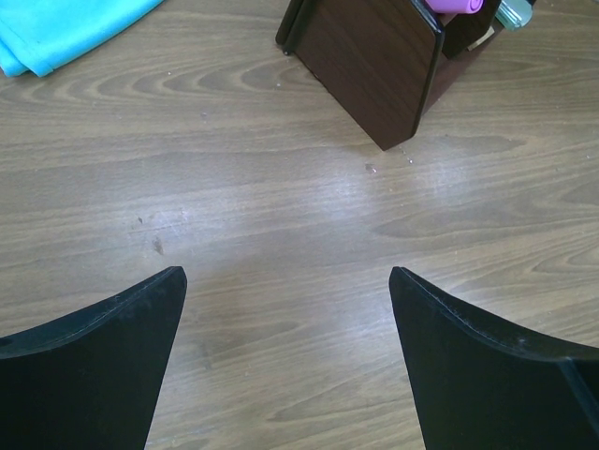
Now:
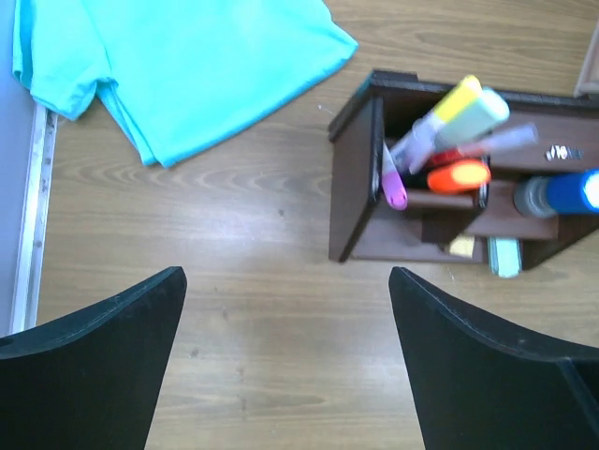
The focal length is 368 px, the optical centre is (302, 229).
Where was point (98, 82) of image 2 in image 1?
out of view
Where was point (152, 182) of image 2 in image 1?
[25, 100]
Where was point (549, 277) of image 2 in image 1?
[508, 147]
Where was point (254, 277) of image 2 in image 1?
[185, 198]
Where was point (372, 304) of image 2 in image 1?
[331, 205]
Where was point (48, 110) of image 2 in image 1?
out of view
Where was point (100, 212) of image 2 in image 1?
out of view
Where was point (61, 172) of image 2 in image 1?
out of view
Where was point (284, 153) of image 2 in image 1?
[193, 45]
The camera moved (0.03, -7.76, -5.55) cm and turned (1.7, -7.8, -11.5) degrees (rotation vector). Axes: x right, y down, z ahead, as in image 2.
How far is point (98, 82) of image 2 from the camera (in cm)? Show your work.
Match in image 1: out of view, so can't triangulate
Depth by eye: about 34.0 cm
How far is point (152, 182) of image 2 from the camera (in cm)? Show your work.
Match in image 1: (25, 100)
Lens distortion: small
Corrected for the turn = (25, 100) rotated by (-1.7, 7.8, 11.5) degrees = (125, 79)
Shift in y = 79 - 182 = -103 px
Pixels from centre = 79 - 229 = -150 px
Depth = (focal length * move down - pixels from centre * move ahead) / shift = (368 * (-7.76) - (-150) * (-5.55)) / (-103) = (-2855.68 - 832.5) / (-103) = -3688.18 / (-103) = 35.8 cm
